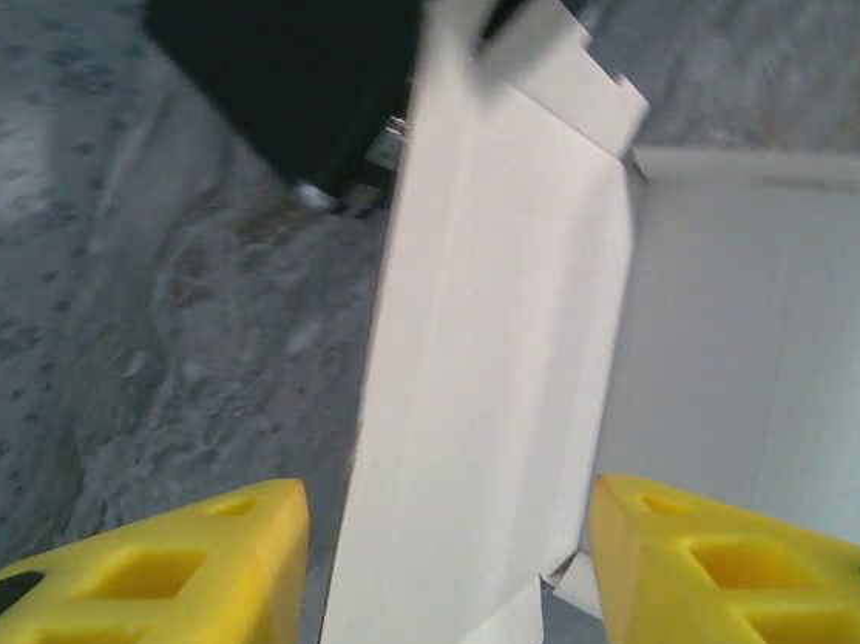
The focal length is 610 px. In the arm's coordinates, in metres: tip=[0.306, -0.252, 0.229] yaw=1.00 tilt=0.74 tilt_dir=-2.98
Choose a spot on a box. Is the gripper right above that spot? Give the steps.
Box: pixel (754, 382)
Going straight down, the gripper lands at: (689, 394)
Error right in the image ≈ 0.026 m
Error up in the image ≈ 0.005 m
Image right, in the arm's axes = (cos(yaw), sin(yaw)) = (cos(1.00), sin(1.00)) = (0.540, 0.841)
Image up, in the arm's axes = (-sin(yaw), cos(yaw)) = (-0.841, 0.540)
Move = error right × image right + error up × image up = 0.026 × (0.540, 0.841) + 0.005 × (-0.841, 0.540) = (0.010, 0.025) m
Target = tip + move = (0.306, -0.252) + (0.010, 0.025) = (0.316, -0.227) m
Distance to move = √(0.010² + 0.025²) = 0.027 m
Lined up (within 0.02 m)? 0.027 ≥ 0.02, so no
